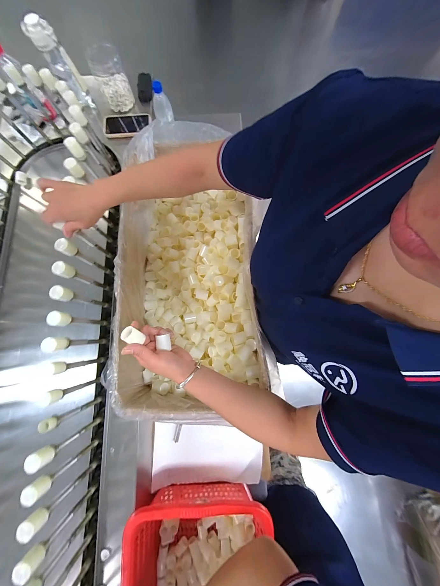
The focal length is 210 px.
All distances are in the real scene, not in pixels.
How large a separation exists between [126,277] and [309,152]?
0.419 meters

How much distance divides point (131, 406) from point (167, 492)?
452 millimetres

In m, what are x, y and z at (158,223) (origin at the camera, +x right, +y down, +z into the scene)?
(-0.199, -0.222, 0.678)

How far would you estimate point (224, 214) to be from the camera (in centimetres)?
61.6

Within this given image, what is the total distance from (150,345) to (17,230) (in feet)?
2.333

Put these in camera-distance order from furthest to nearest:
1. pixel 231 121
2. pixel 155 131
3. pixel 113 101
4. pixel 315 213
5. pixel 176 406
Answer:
pixel 231 121
pixel 113 101
pixel 155 131
pixel 176 406
pixel 315 213

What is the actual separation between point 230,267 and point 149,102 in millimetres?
745

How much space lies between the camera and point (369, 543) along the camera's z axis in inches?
49.76

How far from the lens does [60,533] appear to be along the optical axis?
42.2 centimetres

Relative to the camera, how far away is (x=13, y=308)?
0.683 m

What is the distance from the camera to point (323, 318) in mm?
231

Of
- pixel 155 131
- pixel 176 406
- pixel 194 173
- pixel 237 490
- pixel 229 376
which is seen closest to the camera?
pixel 194 173

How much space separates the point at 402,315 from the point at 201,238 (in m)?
0.517

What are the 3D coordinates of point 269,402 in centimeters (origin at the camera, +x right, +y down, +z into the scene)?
(8.8, 19.6, 37.8)

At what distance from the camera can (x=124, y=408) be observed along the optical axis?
415 millimetres

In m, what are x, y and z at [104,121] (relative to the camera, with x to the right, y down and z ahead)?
(-0.416, -0.619, 0.763)

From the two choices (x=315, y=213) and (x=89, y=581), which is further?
(x=89, y=581)

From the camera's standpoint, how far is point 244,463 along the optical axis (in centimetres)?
68.0

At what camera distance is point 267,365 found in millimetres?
424

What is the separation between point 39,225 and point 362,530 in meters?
2.378

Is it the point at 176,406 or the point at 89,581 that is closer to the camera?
the point at 176,406

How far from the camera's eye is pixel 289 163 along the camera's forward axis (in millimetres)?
220
